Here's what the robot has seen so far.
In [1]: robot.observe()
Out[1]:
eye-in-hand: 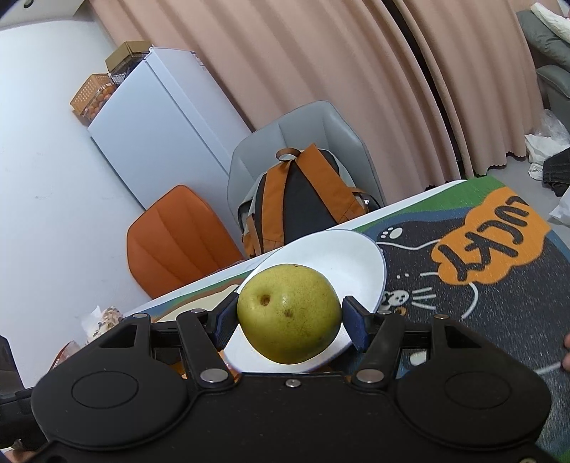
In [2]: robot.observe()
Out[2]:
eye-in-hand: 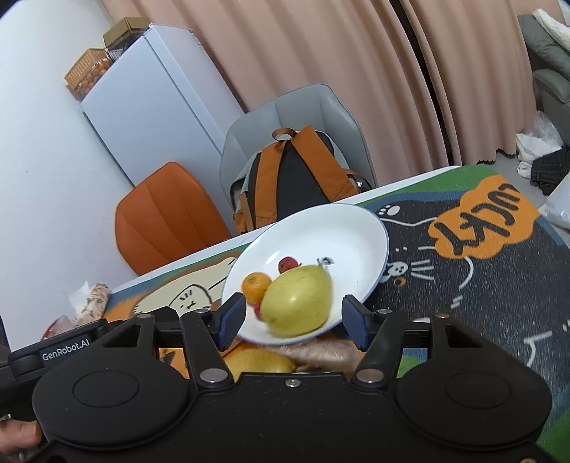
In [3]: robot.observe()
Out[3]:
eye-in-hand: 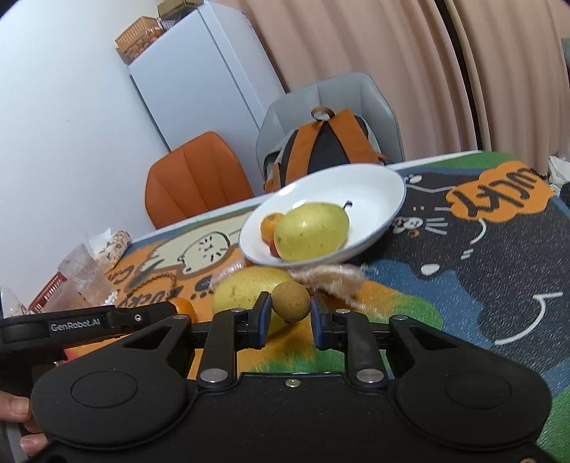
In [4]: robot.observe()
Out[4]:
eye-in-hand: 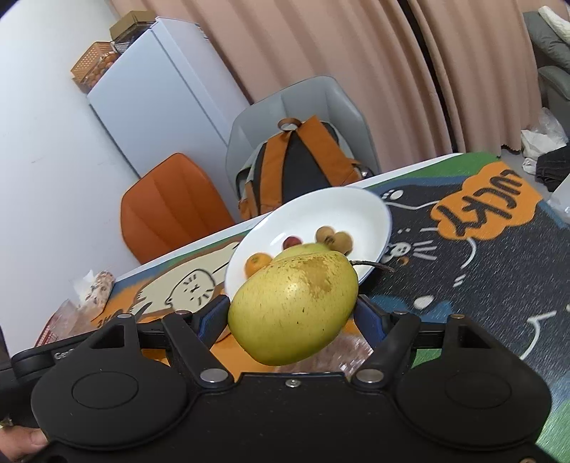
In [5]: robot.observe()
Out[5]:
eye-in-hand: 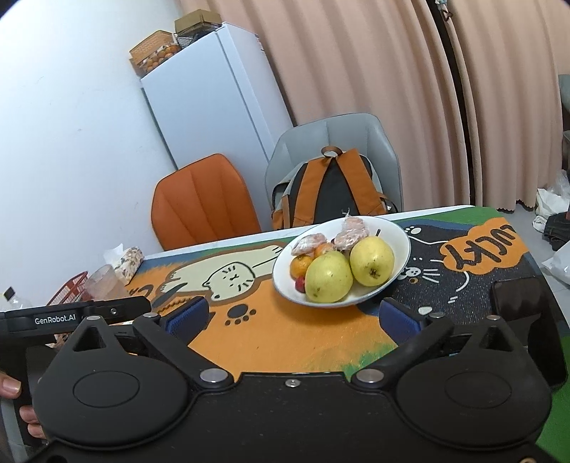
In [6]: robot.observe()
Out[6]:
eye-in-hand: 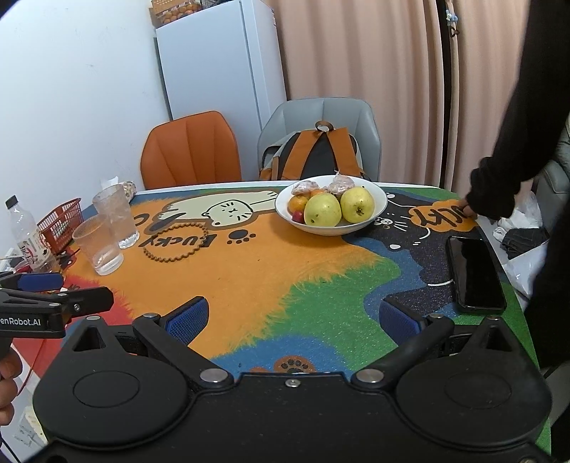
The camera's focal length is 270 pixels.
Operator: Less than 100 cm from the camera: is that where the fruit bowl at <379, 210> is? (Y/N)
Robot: Y
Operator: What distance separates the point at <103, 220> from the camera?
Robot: 43.2 cm
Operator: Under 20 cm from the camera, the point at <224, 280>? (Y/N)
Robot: N
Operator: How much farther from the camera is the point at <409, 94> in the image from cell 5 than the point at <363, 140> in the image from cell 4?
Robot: 56.6 cm
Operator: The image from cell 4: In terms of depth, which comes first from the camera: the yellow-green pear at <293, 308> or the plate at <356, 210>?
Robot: The yellow-green pear
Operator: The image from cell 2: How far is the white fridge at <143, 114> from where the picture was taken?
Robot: 90.6 cm
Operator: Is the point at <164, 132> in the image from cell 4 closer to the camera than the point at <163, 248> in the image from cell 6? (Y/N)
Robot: N
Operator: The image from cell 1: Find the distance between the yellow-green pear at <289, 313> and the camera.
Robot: 11.3 cm
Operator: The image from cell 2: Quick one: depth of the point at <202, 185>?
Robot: 107.4 cm
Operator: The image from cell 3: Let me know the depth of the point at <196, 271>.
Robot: 38.5 cm
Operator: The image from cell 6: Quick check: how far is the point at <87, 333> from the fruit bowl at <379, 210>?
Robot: 43.1 cm
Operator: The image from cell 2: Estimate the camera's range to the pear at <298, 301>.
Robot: 22.9 cm
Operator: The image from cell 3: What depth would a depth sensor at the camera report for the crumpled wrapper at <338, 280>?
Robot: 18.7 cm
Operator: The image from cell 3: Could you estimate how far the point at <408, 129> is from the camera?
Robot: 128.2 cm
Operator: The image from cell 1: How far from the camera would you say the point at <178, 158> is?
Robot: 101.2 cm
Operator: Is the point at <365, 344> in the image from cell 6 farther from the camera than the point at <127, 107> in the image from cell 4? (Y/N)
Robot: N
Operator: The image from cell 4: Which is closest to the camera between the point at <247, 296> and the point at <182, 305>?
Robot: The point at <247, 296>
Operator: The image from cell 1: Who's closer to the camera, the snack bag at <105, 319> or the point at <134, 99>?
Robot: The snack bag at <105, 319>
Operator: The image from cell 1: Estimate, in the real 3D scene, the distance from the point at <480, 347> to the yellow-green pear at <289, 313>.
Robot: 7.9 cm
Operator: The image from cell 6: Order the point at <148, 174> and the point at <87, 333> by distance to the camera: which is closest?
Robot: The point at <87, 333>
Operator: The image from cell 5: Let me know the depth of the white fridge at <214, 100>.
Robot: 103.3 cm
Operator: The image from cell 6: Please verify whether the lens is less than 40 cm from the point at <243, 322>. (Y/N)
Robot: Y
